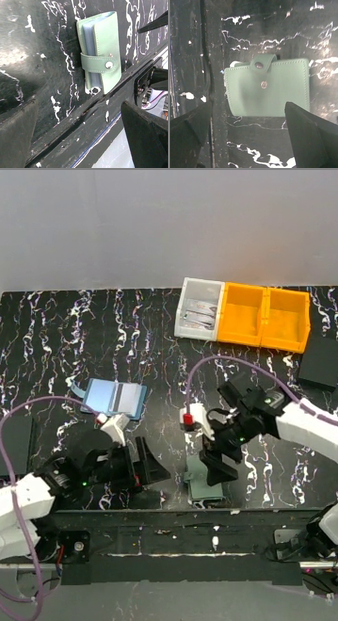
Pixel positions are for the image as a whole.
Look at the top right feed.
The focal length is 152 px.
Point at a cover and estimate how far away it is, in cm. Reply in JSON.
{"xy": [269, 92], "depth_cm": 19.3}
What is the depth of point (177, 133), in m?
0.09
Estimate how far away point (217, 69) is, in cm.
24.1
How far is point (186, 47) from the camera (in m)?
0.25
